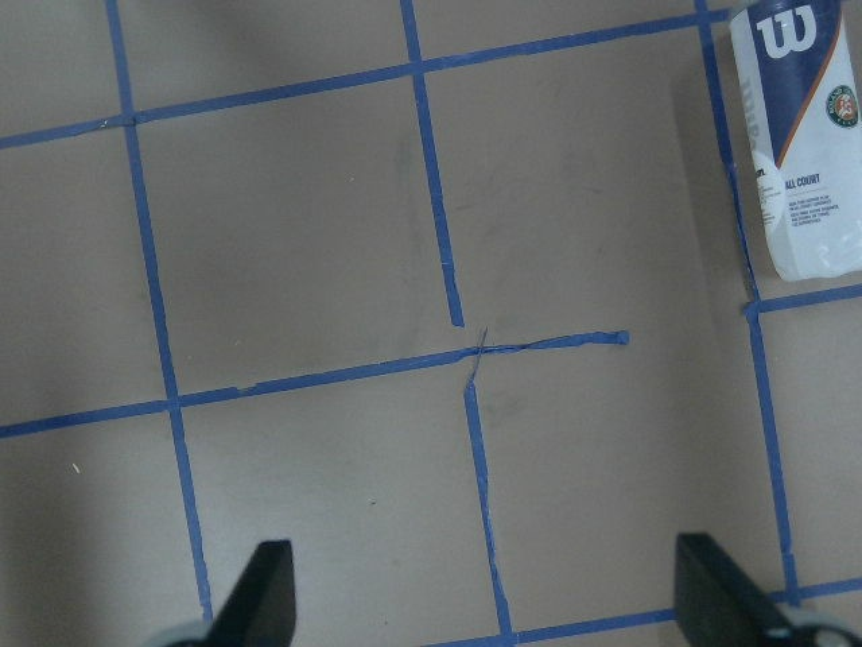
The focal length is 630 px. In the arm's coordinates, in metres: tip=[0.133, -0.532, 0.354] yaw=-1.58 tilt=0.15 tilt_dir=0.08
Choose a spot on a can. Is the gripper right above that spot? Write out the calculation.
Can: at (798, 86)
Going straight down, the gripper lands at: (459, 417)
Error right in the picture ≈ 0.244 m
Error up in the picture ≈ 0.234 m
Picture right, in the arm's axes = (cos(yaw), sin(yaw)) = (cos(-1.58), sin(-1.58)) = (-0.009, -1.000)
Picture up, in the arm's axes = (-sin(yaw), cos(yaw)) = (1.000, -0.009)
Move = error right * picture right + error up * picture up = 0.244 * (-0.009, -1.000) + 0.234 * (1.000, -0.009) = (0.232, -0.246) m
Goal = tip + move = (0.133, -0.532) + (0.232, -0.246) = (0.365, -0.778) m
Length of the move = sqrt(0.232^2 + (-0.246)^2) = 0.338 m
Lined up (within 0.02 m)? 0.338 >= 0.02, so no
